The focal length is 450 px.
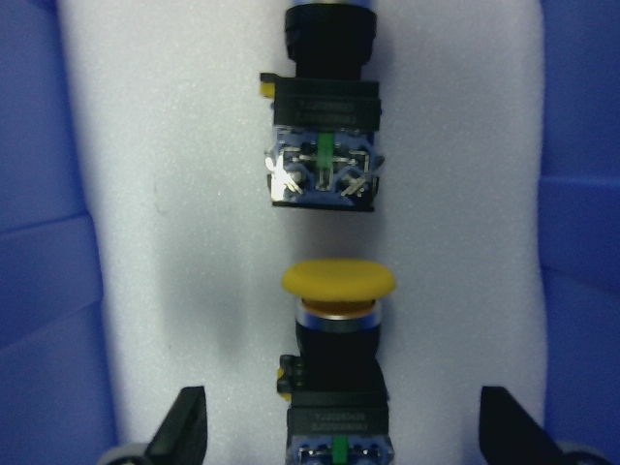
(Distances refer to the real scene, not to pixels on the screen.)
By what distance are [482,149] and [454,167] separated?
0.47 inches

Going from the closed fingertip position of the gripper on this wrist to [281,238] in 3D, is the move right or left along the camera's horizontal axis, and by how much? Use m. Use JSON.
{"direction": "left", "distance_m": 0.024}

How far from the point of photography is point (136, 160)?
168mm

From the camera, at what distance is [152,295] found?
176mm

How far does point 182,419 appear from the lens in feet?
0.403

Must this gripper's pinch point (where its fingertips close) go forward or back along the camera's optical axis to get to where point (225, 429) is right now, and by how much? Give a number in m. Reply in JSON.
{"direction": "forward", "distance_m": 0.022}

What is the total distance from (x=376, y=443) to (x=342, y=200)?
0.083 metres

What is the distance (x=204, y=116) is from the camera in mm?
166

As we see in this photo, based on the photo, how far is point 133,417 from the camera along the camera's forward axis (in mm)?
181

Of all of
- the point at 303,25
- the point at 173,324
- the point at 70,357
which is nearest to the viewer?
the point at 303,25

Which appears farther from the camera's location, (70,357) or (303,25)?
(70,357)

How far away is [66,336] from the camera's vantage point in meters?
0.153

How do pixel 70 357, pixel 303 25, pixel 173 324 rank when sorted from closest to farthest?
pixel 303 25, pixel 70 357, pixel 173 324

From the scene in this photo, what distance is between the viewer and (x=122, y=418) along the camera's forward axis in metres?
0.181

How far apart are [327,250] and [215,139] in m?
0.059

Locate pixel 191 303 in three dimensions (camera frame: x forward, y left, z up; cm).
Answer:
(17.6, 4.7, -2.7)

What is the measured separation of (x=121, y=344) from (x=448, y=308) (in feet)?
0.424

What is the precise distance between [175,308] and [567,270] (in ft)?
0.470

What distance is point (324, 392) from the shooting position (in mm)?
149

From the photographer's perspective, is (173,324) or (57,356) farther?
(173,324)

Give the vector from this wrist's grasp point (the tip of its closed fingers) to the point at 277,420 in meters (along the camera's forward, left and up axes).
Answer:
(0.021, 0.027, -0.018)

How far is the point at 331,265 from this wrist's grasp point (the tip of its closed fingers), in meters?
0.046

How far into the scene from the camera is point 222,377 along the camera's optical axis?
0.180 metres

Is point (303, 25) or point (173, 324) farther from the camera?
point (173, 324)

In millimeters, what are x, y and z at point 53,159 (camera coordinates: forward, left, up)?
(154, 89, 26)

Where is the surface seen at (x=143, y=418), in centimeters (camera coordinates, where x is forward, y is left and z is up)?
(18.1, 6.8, -7.4)

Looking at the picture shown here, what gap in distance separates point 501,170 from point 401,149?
0.038 metres
